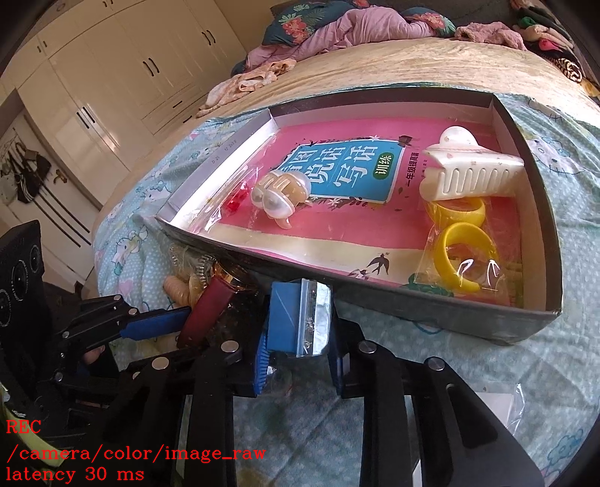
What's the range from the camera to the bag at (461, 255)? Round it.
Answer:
0.09 metres.
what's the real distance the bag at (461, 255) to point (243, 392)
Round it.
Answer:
0.11 metres.
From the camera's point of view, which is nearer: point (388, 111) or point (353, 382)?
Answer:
Point (353, 382).
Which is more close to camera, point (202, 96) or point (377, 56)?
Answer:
Point (377, 56).
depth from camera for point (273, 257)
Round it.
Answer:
0.10 metres.
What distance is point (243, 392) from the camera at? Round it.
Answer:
0.07 metres.
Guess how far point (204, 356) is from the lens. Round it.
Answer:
0.07 metres.
